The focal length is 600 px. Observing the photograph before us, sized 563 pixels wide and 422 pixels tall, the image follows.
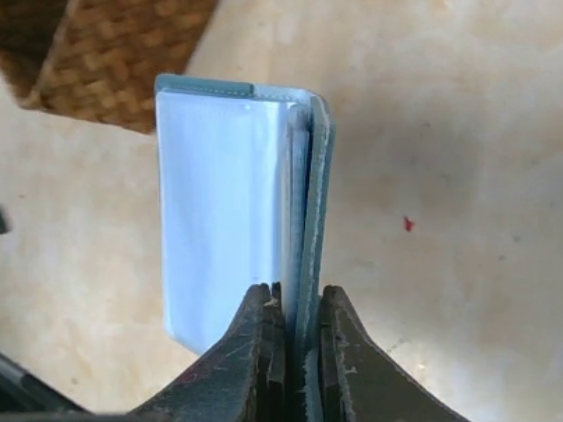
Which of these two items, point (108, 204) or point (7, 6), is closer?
point (7, 6)

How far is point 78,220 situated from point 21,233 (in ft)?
0.31

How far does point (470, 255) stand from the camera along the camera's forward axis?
227mm

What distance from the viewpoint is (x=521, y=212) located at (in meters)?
0.21

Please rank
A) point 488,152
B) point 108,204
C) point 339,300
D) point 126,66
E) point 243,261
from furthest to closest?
point 108,204 → point 126,66 → point 488,152 → point 243,261 → point 339,300

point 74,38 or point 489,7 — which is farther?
point 74,38

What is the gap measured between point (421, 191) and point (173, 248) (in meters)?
0.10

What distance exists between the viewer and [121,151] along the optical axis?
40.5cm

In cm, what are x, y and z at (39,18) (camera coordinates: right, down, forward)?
(-15.2, -12.1, 38.9)

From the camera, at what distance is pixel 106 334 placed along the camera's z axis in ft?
1.33

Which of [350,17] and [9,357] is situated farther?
[9,357]

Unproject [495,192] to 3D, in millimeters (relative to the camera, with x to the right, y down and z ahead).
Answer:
(81, -7, 222)

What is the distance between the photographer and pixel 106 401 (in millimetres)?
398

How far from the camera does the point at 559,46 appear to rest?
0.21 meters

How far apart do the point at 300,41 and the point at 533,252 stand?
156mm

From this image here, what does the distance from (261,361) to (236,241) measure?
0.10 m

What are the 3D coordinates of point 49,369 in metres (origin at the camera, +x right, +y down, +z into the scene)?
(-0.171, 0.118, 0.456)

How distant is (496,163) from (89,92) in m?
0.22

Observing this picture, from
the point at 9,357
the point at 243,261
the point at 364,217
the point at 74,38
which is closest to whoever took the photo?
the point at 243,261

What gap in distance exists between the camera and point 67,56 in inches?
12.38

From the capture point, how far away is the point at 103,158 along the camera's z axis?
0.42 meters

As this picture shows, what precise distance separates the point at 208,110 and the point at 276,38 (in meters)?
0.13

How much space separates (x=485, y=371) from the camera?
0.22m
